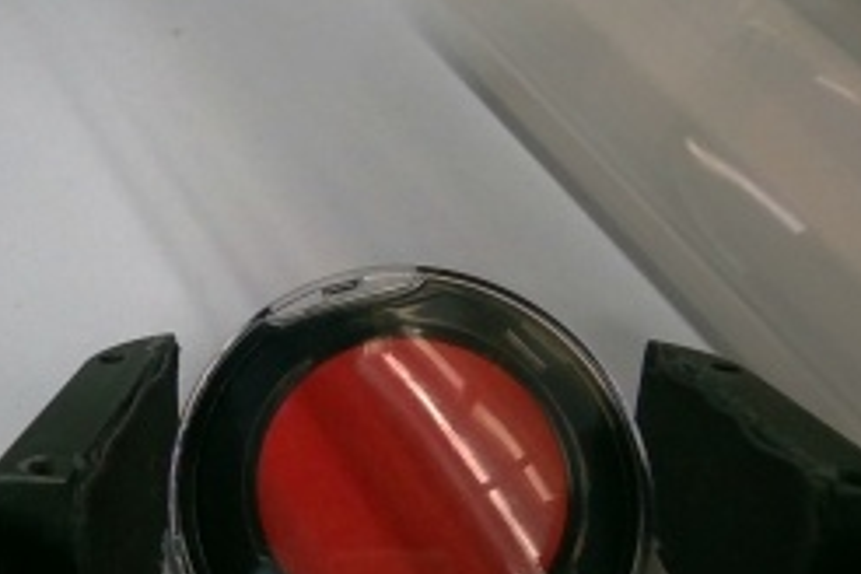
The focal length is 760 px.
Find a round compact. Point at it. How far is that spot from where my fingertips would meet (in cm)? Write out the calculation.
Where the fingertips would meet: at (391, 376), depth ≈ 11.2 cm
Round compact: at (411, 491), depth ≈ 8.3 cm
Ahead = object depth - fingertip depth = 8.3 - 11.2 = -2.9 cm
Right of the fingertips ≈ 0.0 cm
Down from the fingertips ≈ 1.1 cm
Straight-line distance = √(ahead² + right² + down²) = √((-2.9)² + 0.0² + 1.1²) = 3.1 cm
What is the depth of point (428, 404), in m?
0.087
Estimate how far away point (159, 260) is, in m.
0.126
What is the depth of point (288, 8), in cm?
15.0
